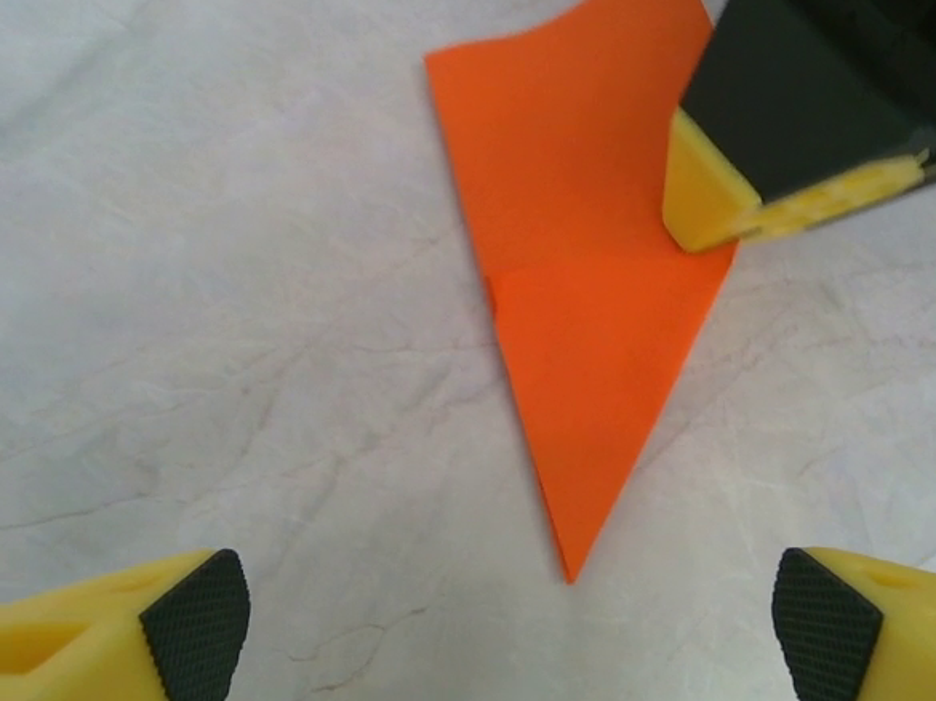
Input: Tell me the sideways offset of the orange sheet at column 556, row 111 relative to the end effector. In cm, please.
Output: 1.9 right
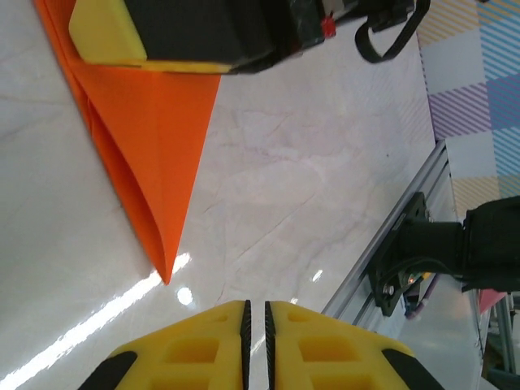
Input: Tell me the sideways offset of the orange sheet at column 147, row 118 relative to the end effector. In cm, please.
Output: 5.4 left
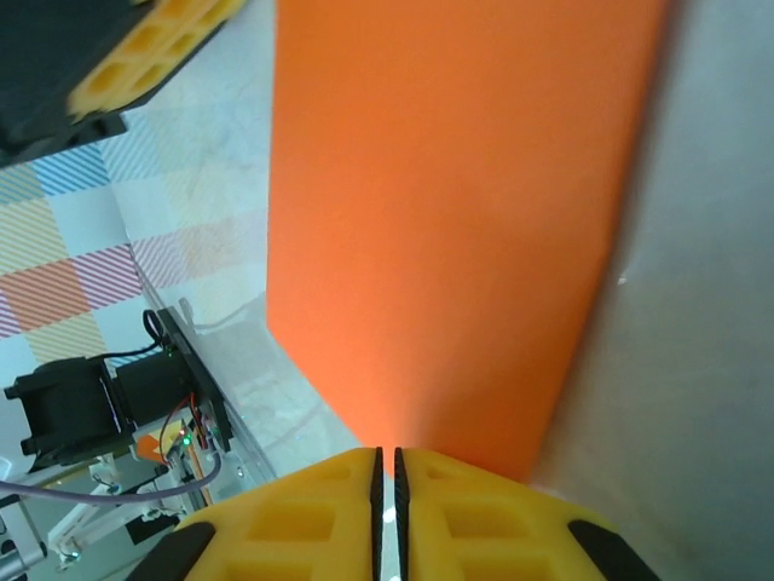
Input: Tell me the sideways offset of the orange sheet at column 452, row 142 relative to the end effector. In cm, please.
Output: 1.0 right
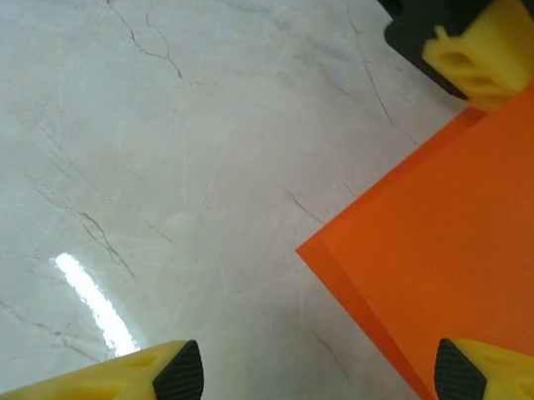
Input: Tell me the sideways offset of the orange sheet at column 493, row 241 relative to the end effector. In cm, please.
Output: 4.6 right
